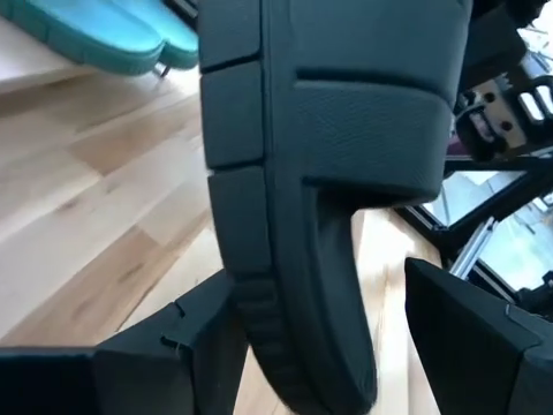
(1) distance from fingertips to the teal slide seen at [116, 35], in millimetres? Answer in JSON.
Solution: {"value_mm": 301}
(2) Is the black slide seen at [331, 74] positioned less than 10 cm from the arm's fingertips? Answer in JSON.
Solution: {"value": true}
